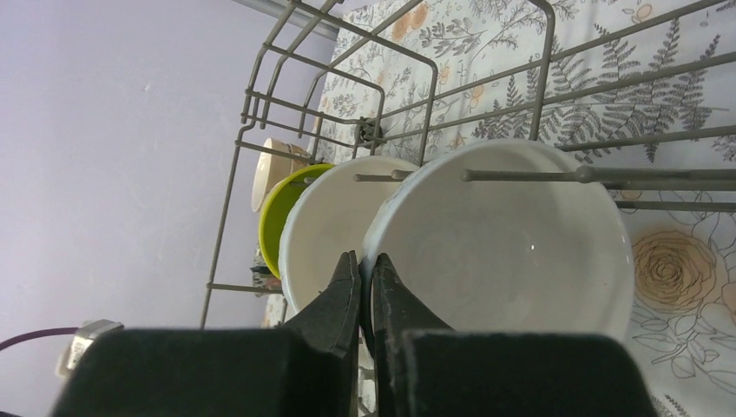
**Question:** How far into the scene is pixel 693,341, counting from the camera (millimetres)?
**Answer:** It's about 163 mm away.

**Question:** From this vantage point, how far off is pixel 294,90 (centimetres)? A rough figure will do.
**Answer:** Its depth is about 71 cm.

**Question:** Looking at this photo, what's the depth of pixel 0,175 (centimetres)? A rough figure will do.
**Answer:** Estimated at 57 cm.

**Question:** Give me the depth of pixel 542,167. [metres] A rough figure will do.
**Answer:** Estimated at 0.15 m.

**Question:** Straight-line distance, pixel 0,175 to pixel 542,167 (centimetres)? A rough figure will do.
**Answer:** It comes to 77 cm.

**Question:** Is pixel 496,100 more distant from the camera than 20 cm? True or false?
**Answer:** true

